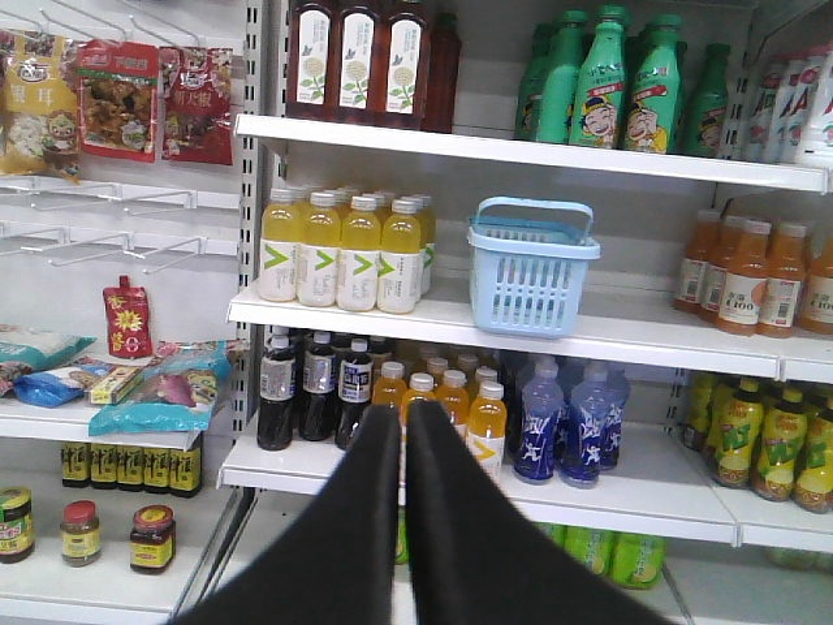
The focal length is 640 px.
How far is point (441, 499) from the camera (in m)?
0.09
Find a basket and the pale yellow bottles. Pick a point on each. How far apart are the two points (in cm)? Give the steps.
Basket: pixel (527, 292), depth ~ 96.7 cm
Pale yellow bottles: pixel (345, 255), depth ~ 101.1 cm
Offset across the image ~ 28.3 cm
Depth offset = 101.1 - 96.7 = 4.4 cm
Distance = sqrt(offset across the image**2 + depth offset**2) = sqrt(28.3**2 + 4.4**2) = 28.6 cm
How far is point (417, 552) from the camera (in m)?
0.09
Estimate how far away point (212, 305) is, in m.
1.39
